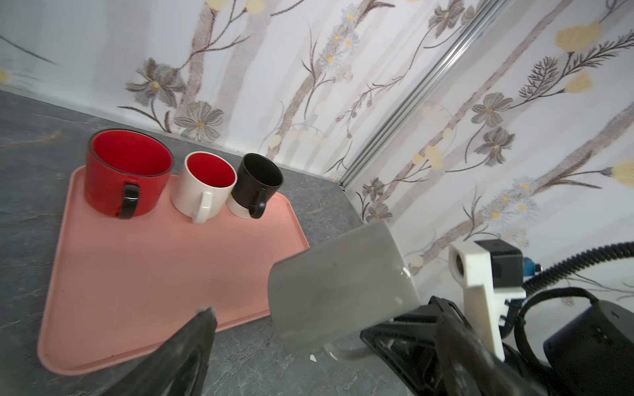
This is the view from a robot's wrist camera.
Nudging the red mug so it sits further from the image's vertical centre line means moving it which way, left or right?
1. left
2. right
=> 1.
Is the white handle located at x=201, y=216 most distant from the right or left edge of the photo?
1. left
2. right
=> 2.
If you stood in front of the camera looking at it, would the red mug be on your right?
1. yes
2. no
=> 1.
To slide the white handle away from the centre of the photo, which side of it should I push, right or left?
1. left
2. right
=> 2.
